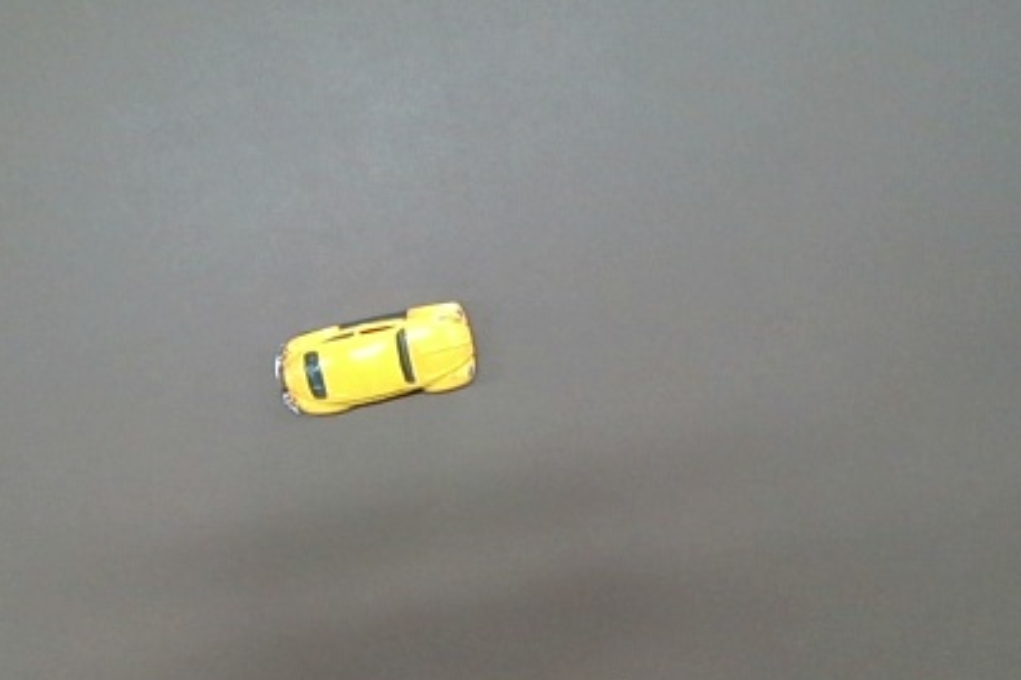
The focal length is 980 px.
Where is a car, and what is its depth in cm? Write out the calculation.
Pixel: (375, 360)
Edges: (278, 380), (474, 341)
Apparent span = √((474 - 278)² + (380 - 341)²) = 200 px
Actual span ≈ 11.0 cm
Distance = focal length · actual span / apparent span = 980 · 11.0 / 200 = 53.9 cm
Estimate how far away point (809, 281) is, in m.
0.541
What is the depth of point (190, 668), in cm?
59.5
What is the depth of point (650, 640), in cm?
58.5
